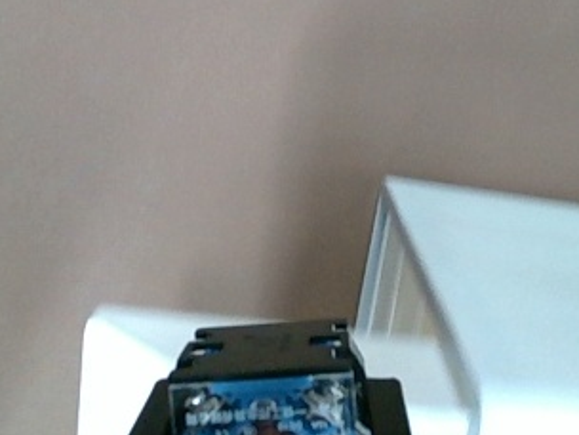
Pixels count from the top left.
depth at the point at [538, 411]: 26.8 cm
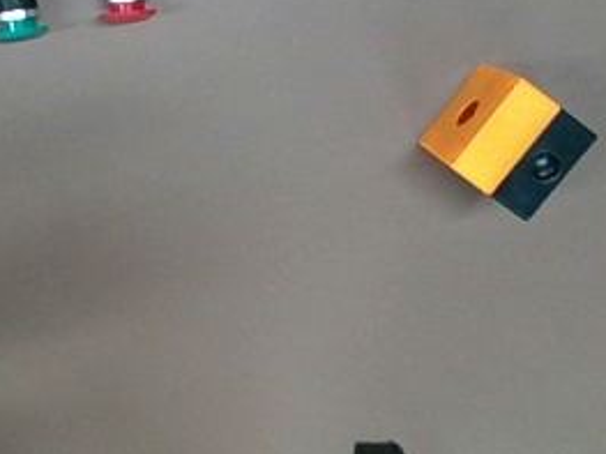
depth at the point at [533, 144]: 59.7 cm
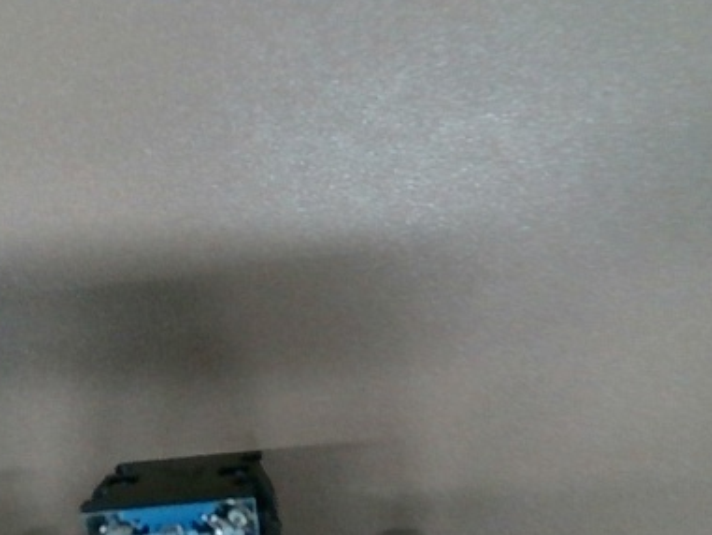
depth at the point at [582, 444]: 16.0 cm
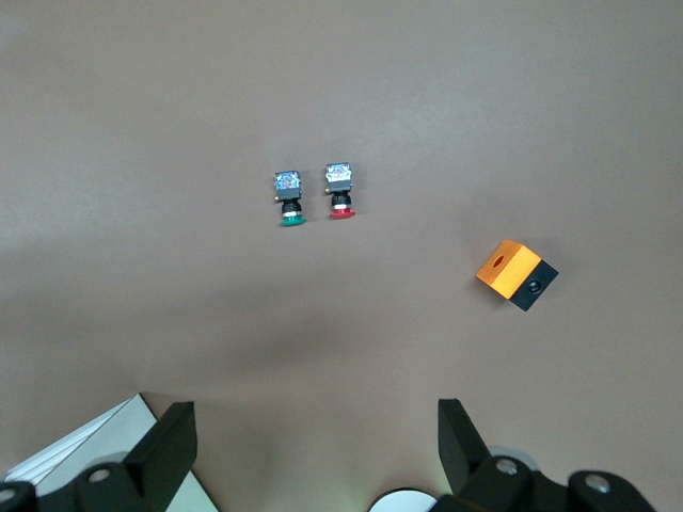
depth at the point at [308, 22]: 59.0 cm
